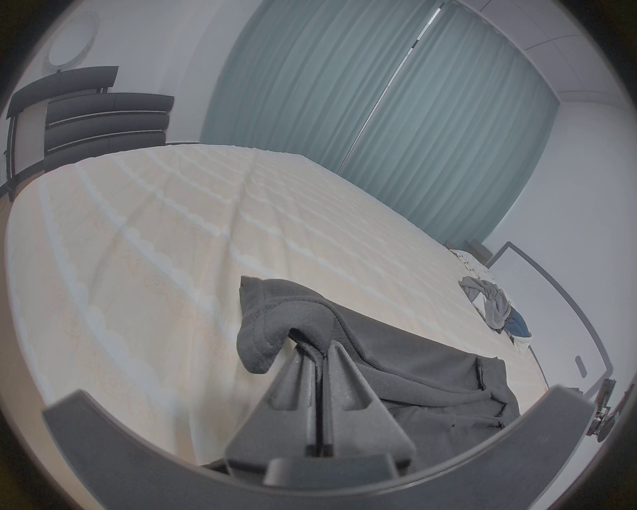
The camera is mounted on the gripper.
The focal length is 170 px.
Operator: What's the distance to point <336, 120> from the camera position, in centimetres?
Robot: 122.5 cm
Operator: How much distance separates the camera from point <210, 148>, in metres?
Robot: 0.415 m
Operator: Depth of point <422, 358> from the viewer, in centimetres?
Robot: 17.4 cm
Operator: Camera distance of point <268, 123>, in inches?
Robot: 52.1 in
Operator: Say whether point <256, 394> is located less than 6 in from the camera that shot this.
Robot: yes
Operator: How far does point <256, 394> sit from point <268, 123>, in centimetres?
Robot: 185.6 cm
